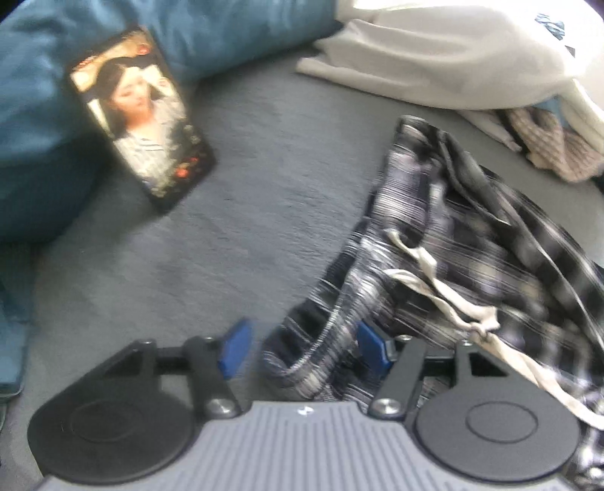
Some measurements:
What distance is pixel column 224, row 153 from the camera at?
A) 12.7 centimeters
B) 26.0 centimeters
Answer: B)
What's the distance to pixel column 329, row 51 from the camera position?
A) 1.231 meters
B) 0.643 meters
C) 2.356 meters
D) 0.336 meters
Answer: D)
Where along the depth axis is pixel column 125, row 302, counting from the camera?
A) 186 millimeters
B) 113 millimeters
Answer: A)
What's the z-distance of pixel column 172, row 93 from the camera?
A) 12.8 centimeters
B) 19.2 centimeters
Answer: B)
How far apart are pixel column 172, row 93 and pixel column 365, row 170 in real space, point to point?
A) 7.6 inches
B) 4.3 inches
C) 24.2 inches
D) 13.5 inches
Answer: A)
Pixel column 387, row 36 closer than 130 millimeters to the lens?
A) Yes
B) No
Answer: B)
